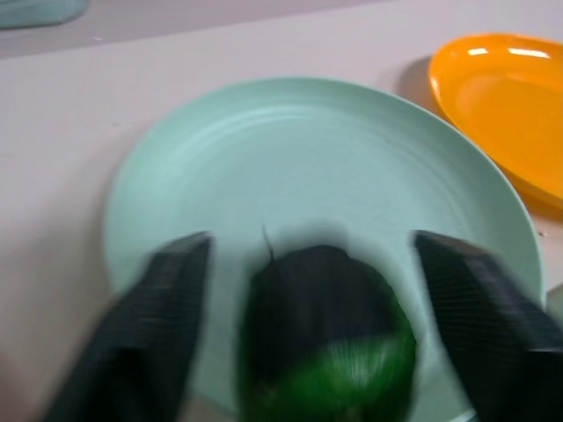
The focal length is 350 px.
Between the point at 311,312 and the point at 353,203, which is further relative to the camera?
the point at 353,203

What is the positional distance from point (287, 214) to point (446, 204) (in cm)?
8.6

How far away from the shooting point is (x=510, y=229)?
0.534 feet

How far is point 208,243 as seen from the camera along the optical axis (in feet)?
0.32

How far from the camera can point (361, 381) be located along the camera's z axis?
0.07 m

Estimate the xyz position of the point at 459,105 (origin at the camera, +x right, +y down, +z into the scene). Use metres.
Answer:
(0.128, -0.077, 0.248)

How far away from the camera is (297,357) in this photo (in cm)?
7.2

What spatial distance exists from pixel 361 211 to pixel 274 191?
0.155 feet

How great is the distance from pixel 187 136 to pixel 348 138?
0.09m

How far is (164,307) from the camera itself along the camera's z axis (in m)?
0.07

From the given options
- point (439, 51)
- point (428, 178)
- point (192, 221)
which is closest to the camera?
point (192, 221)

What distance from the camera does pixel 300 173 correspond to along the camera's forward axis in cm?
19.3

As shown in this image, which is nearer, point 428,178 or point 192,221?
point 192,221

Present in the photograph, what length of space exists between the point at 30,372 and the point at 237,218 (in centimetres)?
10.0

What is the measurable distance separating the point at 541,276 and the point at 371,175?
0.09 meters

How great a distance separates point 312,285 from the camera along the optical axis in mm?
90

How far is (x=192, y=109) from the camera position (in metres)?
0.19

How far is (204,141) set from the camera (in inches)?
7.69

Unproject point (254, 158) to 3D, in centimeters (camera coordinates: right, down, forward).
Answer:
(-1.5, -3.0, 19.6)

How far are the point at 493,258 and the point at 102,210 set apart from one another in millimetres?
166

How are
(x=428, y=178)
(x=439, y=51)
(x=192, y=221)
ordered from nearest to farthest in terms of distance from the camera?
(x=192, y=221) → (x=428, y=178) → (x=439, y=51)

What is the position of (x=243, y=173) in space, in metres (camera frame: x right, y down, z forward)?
(-0.021, -0.021, 0.190)

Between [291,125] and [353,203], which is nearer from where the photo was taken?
[353,203]
